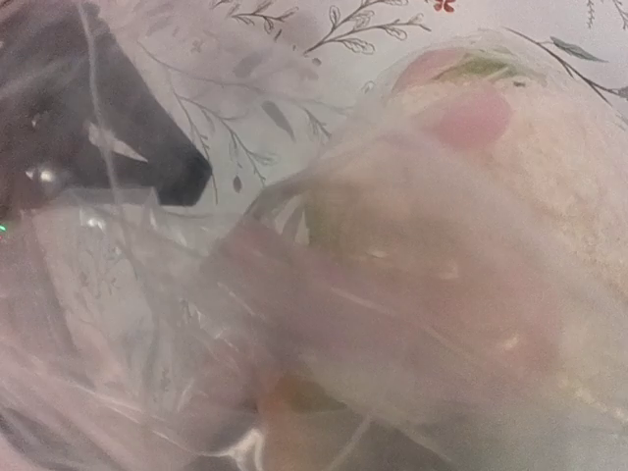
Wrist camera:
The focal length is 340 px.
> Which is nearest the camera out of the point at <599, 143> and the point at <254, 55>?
point at <599, 143>
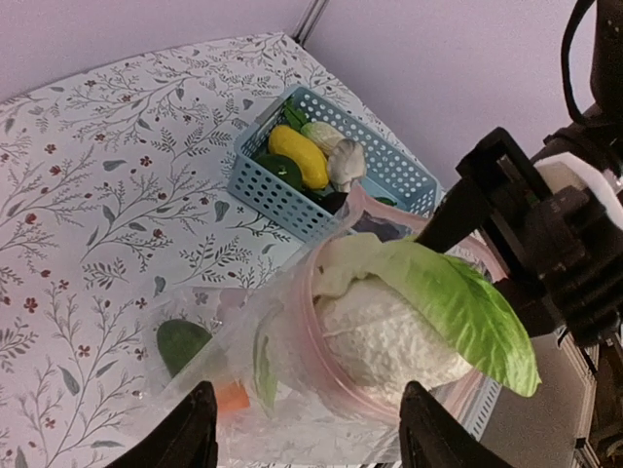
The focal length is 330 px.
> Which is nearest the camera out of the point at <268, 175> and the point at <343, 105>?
point at <268, 175>
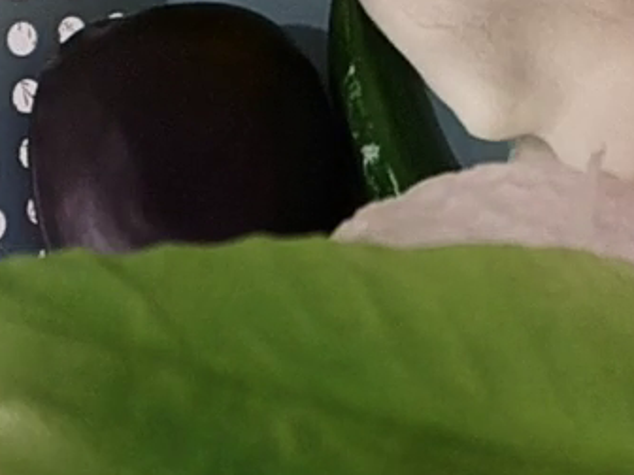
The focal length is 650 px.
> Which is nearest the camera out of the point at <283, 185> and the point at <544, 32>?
point at <544, 32>
